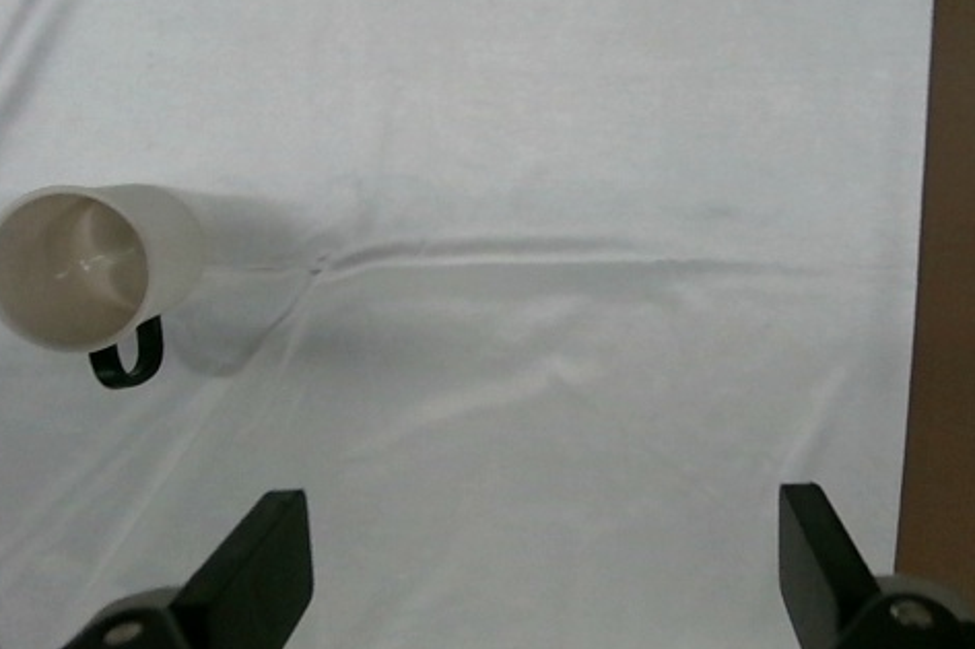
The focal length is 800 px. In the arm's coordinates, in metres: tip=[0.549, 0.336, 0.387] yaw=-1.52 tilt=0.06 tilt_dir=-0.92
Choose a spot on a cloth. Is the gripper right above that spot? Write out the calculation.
Cloth: at (520, 69)
Spot straight below the gripper: (553, 246)
Offset right in the picture: about -0.020 m
Offset up in the picture: about 0.122 m
Picture right, in the arm's axes = (cos(yaw), sin(yaw)) = (cos(-1.52), sin(-1.52)) = (0.051, -0.999)
Picture up, in the arm's axes = (-sin(yaw), cos(yaw)) = (0.999, 0.051)
Move = offset right * picture right + offset up * picture up = -0.020 * (0.051, -0.999) + 0.122 * (0.999, 0.051) = (0.121, 0.026) m
New position = tip + move = (0.549, 0.336) + (0.121, 0.026) = (0.670, 0.362) m
Length of the move = sqrt(0.121^2 + 0.026^2) = 0.124 m
Lined up (within 0.02 m)? 0.124 >= 0.02, so no
